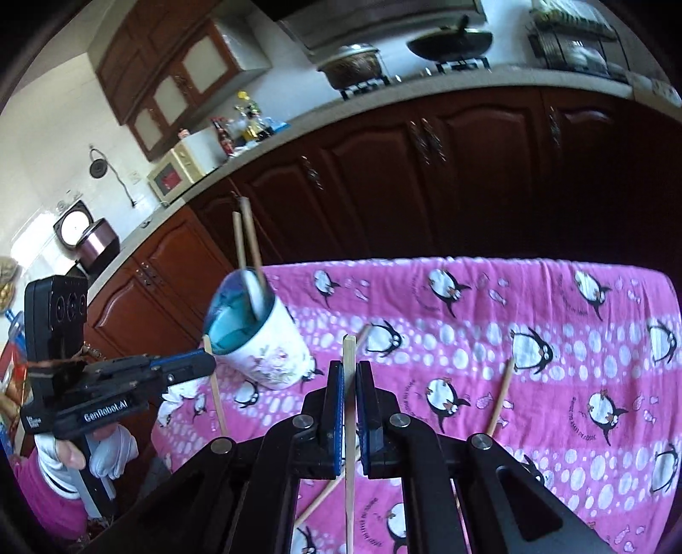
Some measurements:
How far is the point at x=318, y=431 from the point at x=561, y=333 (centimeters)?
Answer: approximately 28.9 cm
Looking at this photo, would you say the point at x=157, y=325 is nearer to the camera than the point at x=476, y=326? (yes/no)
Answer: no
In terms of distance from the camera, does the point at x=383, y=383 exceed the point at x=318, y=431? (yes/no)
Answer: yes
Need depth of the point at x=337, y=527 from the camera. Give it in centimeters.
Answer: approximately 19.4 cm
